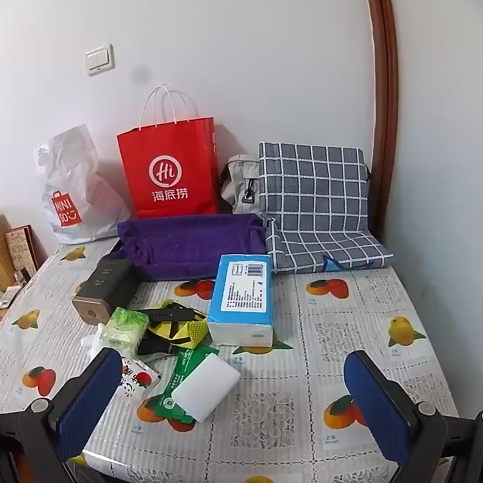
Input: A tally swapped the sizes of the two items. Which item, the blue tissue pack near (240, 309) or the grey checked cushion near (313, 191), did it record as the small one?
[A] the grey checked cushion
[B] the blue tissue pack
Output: [A] the grey checked cushion
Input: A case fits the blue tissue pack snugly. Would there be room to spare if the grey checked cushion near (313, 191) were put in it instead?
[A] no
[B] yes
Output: [A] no
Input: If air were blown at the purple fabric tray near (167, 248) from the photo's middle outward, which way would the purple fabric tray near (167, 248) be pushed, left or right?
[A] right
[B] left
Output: [B] left
